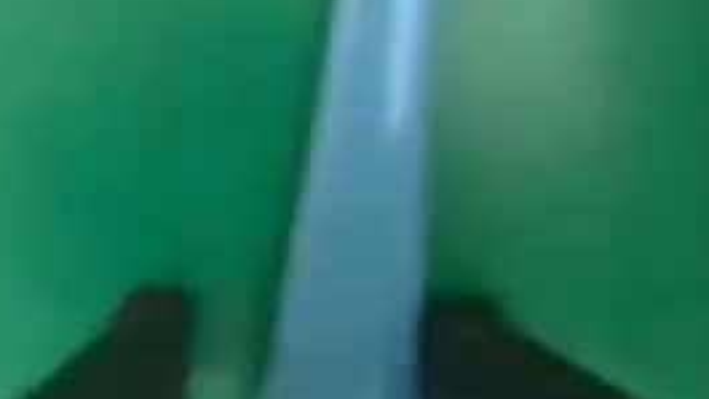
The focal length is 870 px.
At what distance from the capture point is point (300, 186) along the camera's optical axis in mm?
94

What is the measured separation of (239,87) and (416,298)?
0.03m

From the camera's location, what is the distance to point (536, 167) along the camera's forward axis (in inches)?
3.94

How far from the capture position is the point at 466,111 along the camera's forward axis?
9.8 cm

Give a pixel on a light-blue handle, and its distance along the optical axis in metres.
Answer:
[351,215], 0.093 metres

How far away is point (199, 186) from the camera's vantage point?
0.10 metres

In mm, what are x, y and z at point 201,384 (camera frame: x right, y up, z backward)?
(-18, -21, -98)

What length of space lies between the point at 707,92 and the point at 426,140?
0.103ft

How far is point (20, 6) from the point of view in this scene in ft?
0.29

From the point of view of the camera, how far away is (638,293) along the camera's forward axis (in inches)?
4.13

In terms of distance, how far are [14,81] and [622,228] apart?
0.230 ft

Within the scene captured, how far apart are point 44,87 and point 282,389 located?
0.04 m

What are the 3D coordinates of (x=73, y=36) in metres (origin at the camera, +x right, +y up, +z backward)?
(-0.031, 0.018, -0.090)

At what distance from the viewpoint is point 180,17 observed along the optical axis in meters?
0.09

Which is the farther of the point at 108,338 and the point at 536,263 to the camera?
the point at 536,263

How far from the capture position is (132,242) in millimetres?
96
